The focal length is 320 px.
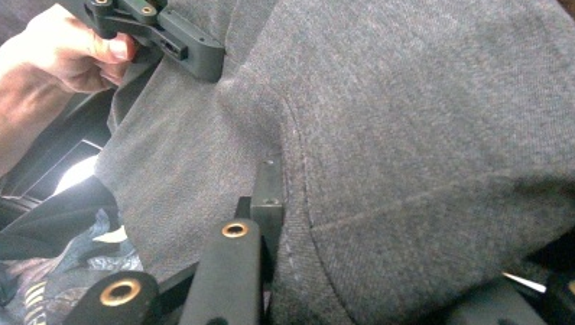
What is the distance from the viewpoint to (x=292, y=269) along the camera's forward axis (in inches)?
2.72

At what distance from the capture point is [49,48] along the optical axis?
216 mm

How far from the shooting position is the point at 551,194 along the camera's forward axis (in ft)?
0.21

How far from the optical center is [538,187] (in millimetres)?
62

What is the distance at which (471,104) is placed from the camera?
0.07m

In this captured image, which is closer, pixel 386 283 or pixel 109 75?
pixel 386 283

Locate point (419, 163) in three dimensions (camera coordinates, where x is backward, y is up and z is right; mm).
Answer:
(-70, 0, 30)

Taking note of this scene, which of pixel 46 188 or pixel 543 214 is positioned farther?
pixel 46 188

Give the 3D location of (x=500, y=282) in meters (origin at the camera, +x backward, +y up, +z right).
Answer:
(-0.063, -0.024, 0.043)

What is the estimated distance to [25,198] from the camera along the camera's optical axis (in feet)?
1.33

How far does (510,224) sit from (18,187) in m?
0.49

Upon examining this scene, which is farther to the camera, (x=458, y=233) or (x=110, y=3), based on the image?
(x=110, y=3)

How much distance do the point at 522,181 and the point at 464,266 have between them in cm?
2.0

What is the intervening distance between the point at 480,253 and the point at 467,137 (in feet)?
0.08

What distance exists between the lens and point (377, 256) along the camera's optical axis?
0.07m

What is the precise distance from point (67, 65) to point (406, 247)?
0.841ft

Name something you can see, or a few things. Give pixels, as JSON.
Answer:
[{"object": "grey fabric", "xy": [432, 103]}]

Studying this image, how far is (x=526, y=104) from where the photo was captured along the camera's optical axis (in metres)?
0.07
